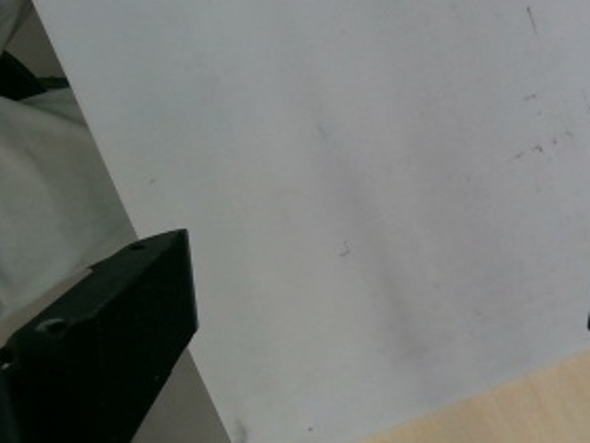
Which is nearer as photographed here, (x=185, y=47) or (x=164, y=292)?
(x=164, y=292)

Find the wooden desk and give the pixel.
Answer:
(538, 423)

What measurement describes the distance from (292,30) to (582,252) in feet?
0.639

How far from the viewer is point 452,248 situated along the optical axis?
0.237 meters

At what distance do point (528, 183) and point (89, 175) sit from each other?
0.323 metres

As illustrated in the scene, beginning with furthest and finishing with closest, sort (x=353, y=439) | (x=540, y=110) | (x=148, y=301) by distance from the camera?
(x=353, y=439), (x=540, y=110), (x=148, y=301)

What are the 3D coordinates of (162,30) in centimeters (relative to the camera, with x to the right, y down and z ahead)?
(-6.7, -9.8, 24.3)

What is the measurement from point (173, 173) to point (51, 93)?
0.262 metres

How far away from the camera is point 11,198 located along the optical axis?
0.375 metres

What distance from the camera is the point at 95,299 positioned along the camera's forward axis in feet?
0.242

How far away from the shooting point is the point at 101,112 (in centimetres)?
25.0

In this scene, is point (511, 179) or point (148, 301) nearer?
point (148, 301)

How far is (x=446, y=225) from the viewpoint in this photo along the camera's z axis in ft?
0.776

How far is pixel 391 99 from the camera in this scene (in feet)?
0.767

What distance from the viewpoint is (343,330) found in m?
0.247

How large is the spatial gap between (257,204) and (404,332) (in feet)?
0.347

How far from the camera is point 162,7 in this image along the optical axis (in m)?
0.242

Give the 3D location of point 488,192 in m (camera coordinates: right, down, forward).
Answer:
(0.103, -0.016, 0.233)
